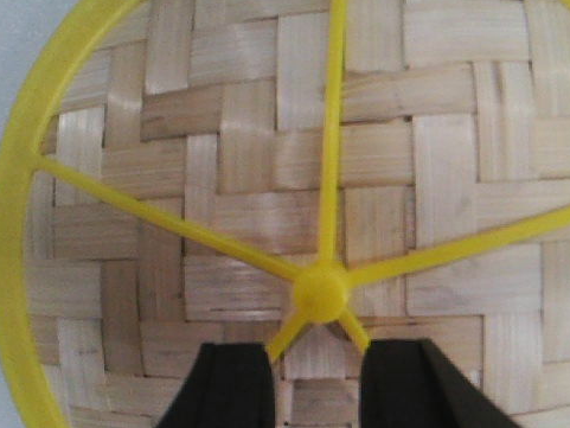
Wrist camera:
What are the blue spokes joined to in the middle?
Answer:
A round hub, but the spokes are yellow.
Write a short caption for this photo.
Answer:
Gripper over a woven surface with yellow spokes
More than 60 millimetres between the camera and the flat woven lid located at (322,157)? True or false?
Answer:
True
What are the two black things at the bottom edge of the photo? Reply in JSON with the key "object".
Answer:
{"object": "gripper fingers"}
